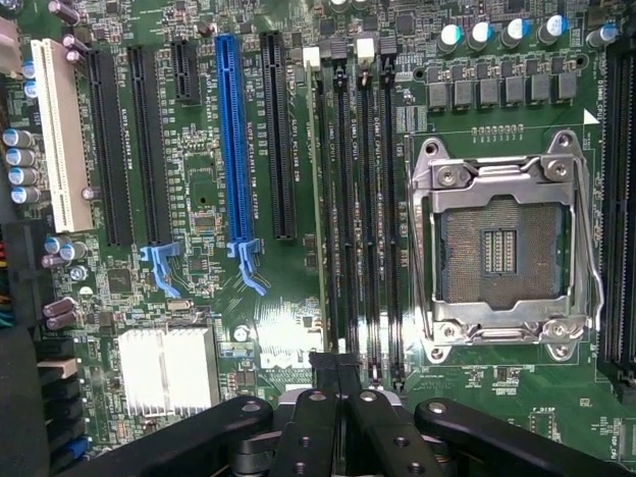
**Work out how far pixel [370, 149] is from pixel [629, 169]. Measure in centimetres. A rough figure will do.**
About 11 centimetres

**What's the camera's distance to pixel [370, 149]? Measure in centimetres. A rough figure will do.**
About 18 centimetres

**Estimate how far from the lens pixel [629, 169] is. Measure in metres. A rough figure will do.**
About 0.17 metres

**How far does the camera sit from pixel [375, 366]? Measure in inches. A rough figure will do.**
About 7 inches

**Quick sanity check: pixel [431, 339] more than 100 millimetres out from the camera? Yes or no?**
Yes

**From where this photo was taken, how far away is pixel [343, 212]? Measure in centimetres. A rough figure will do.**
About 18 centimetres

